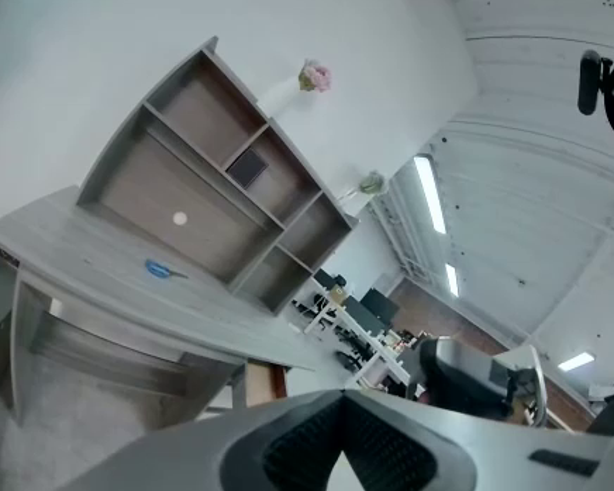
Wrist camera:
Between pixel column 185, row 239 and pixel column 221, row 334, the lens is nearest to pixel column 221, row 334.
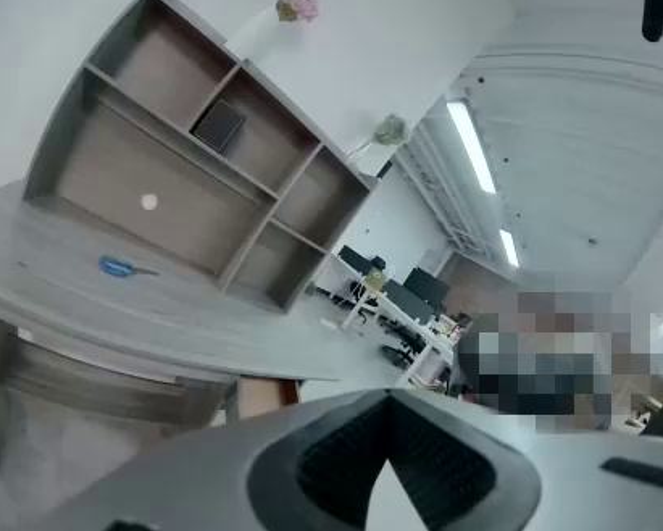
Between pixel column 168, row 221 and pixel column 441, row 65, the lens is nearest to pixel column 168, row 221.
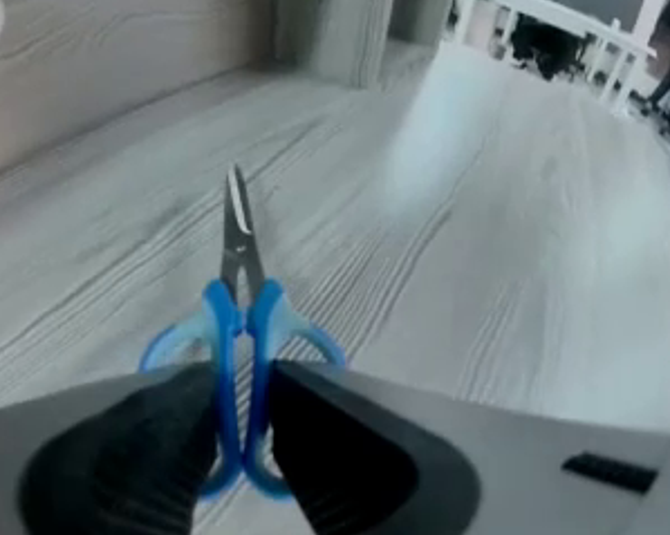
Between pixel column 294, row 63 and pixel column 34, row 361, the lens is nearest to pixel column 34, row 361.
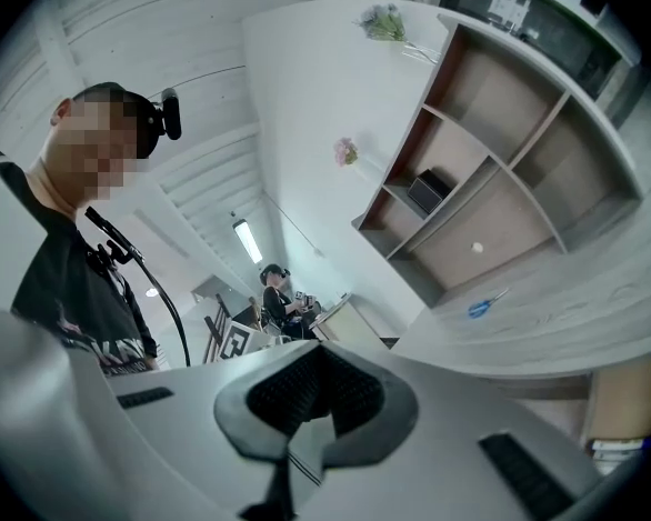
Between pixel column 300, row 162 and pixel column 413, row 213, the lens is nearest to pixel column 413, row 213.
